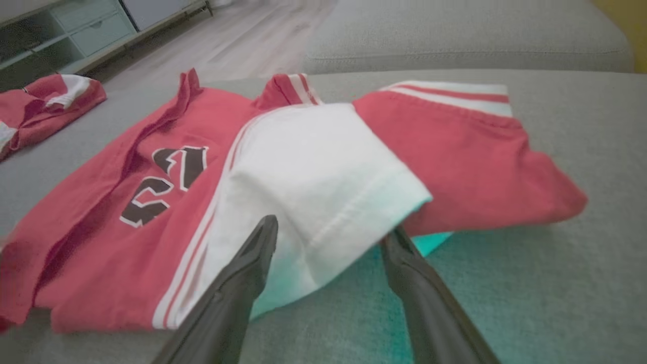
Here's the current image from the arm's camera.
how far away is the surface at (407, 298) from the camera in this shot
Roughly is fine.

77 millimetres

how far away is the surface at (284, 286) from the camera in this shot
Roughly is fine.

114 millimetres

how far away is the surface at (108, 104) from the camera in this shot
Roughly is fine.

353 millimetres

how far away is the surface at (129, 17) from the camera in this shot
Roughly is fine.

1713 millimetres

how far away is the surface at (369, 79) from the camera in this shot
Roughly is fine.

276 millimetres

how far away is the surface at (283, 68) from the camera in this shot
Roughly is fine.

1280 millimetres

